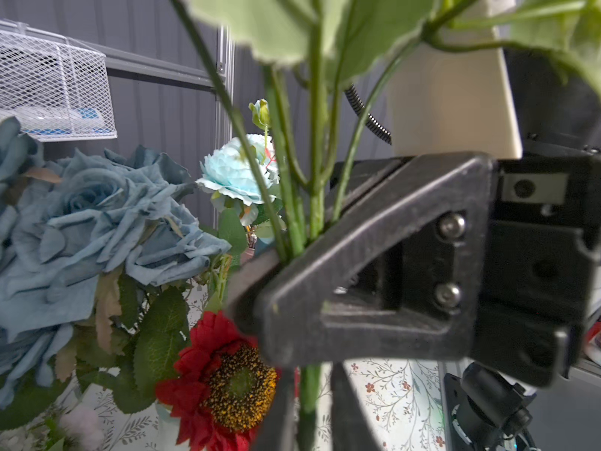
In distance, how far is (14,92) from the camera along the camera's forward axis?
1.058 ft

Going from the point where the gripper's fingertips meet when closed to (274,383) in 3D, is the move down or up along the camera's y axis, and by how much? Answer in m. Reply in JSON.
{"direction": "down", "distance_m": 0.056}

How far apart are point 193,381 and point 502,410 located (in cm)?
43.7

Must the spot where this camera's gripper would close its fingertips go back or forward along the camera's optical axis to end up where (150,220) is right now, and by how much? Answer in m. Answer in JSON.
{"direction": "forward", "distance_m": 0.062}

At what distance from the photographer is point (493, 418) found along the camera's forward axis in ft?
1.183

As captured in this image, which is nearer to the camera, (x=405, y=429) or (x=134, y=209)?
(x=134, y=209)

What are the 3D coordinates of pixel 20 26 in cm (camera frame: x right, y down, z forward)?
(-35.6, -23.7, 33.8)

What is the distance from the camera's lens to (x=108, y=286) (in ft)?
0.462

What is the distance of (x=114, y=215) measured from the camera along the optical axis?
0.457ft

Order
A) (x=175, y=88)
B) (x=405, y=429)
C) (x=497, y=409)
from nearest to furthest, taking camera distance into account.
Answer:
(x=497, y=409), (x=405, y=429), (x=175, y=88)

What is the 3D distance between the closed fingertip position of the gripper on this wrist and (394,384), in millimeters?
498

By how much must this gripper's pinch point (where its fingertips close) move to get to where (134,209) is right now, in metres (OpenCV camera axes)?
(-0.095, -0.059, 0.046)

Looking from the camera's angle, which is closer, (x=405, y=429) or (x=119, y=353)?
(x=119, y=353)

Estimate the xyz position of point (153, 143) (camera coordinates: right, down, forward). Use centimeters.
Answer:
(-33.7, -17.8, 59.9)

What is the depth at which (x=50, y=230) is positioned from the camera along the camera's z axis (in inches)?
4.67

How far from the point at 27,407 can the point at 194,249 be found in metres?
0.113

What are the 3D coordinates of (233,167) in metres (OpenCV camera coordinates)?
(-0.060, -0.049, 0.230)

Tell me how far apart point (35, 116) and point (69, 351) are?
0.334 m

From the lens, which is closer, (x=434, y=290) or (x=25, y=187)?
(x=434, y=290)

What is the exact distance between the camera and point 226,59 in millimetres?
696

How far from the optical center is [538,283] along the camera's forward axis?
7.2 centimetres

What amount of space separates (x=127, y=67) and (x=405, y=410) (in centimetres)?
77.8

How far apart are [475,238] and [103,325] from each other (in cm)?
18.0

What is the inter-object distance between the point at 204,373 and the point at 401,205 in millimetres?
169

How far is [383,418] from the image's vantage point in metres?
0.434

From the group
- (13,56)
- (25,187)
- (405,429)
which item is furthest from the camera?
(405,429)

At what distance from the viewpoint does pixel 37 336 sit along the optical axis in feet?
0.467
